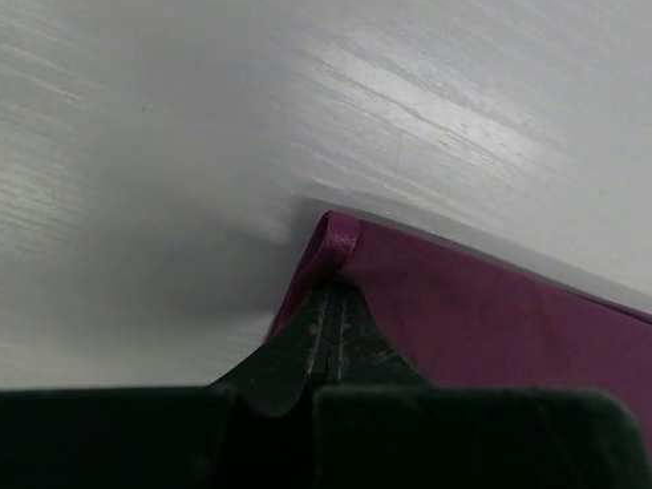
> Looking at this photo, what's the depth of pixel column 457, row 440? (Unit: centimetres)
3.1 cm
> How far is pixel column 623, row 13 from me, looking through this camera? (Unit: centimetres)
13.9 cm
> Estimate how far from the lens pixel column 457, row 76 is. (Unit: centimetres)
13.5 cm
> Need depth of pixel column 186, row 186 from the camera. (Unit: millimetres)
129 mm
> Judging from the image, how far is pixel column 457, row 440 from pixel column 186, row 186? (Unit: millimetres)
110 mm
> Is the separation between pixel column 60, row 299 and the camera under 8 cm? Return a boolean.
false
